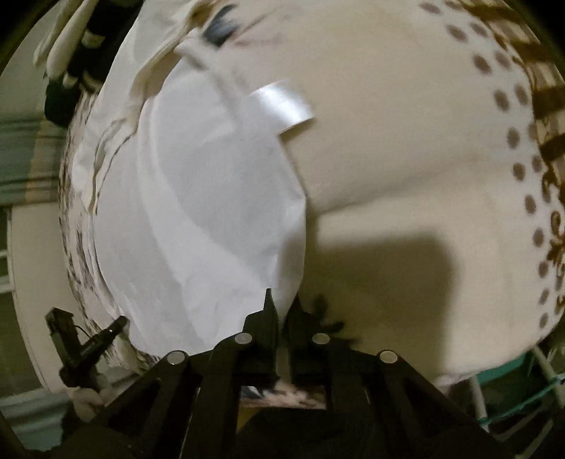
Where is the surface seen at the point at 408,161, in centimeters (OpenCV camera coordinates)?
(6.2, -3.7, 8.7)

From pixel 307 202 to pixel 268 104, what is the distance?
65mm

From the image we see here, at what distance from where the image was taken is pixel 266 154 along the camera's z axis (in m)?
0.118

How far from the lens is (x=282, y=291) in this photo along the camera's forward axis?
0.337ft

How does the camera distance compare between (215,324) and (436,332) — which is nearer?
(436,332)

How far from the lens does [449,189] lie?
81 millimetres

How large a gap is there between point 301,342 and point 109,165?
0.306m

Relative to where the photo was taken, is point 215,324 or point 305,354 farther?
point 215,324

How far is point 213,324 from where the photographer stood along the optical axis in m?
0.166

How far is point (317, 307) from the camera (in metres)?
0.130

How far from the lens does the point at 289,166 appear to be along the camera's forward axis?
0.114 m

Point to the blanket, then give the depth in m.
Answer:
(424, 177), 0.085 m

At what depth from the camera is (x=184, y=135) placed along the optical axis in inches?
5.54

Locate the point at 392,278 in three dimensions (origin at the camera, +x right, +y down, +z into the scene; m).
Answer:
(0.061, 0.022, 0.105)

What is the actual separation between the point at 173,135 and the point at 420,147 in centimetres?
17.1

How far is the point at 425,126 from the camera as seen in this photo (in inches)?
3.07

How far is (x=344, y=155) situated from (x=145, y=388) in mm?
130

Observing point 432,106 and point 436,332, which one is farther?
point 436,332
